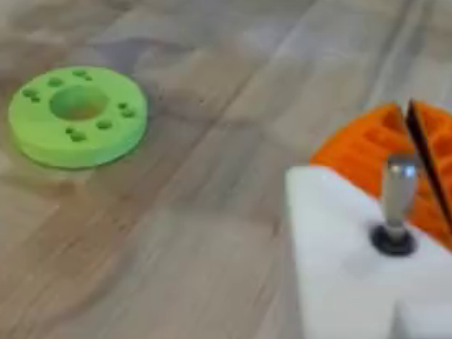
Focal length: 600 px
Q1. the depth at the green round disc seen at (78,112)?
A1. About 0.413 metres.

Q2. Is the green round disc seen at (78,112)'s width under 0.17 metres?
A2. Yes.

